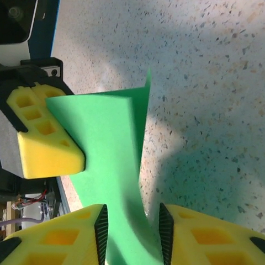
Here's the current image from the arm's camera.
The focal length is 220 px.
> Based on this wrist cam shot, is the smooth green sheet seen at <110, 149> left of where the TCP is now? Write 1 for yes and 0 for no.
1
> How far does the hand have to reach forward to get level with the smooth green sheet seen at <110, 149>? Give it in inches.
1.1 in
